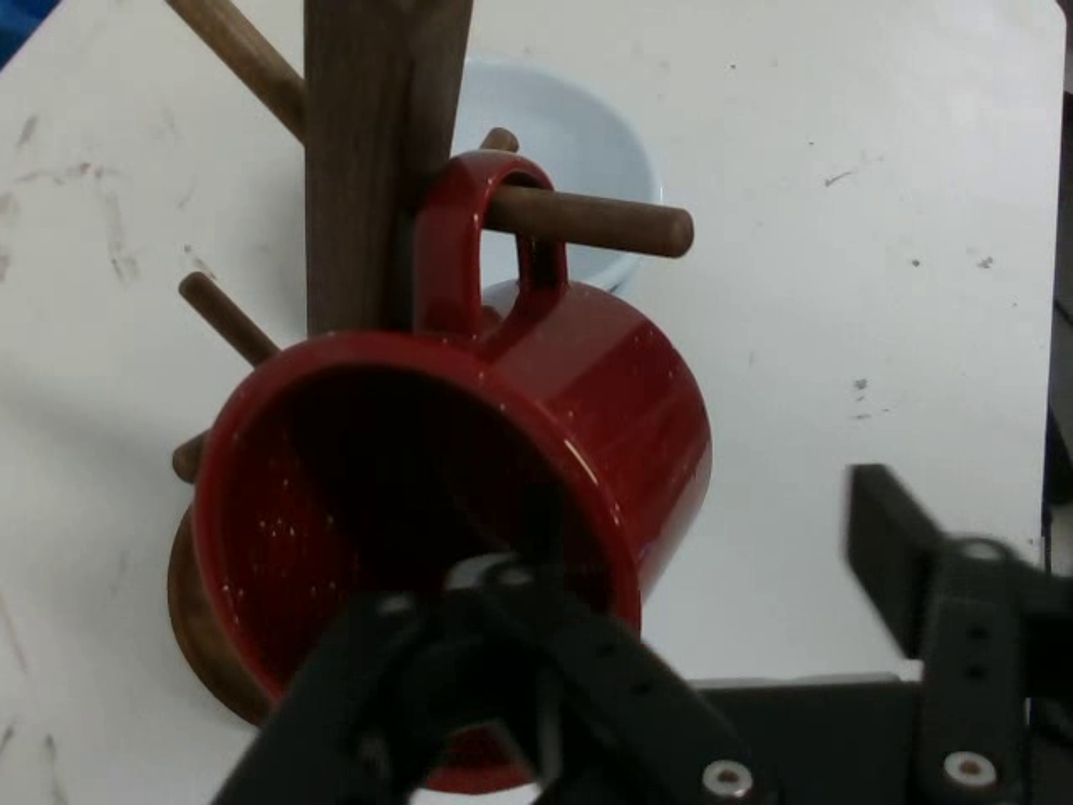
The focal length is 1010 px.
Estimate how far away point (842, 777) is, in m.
0.101
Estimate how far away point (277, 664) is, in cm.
22.0
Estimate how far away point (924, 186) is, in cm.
63.4
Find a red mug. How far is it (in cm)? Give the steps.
Pixel: (329, 470)
Edge pixels: (226, 632), (645, 319)
Apparent size = √((645 − 226)² + (632 − 319)²) = 523 px
Physical size ≈ 11.9 cm
Distance = focal length × physical size / apparent size = 1010 × 11.9 / 523 = 23.0 cm
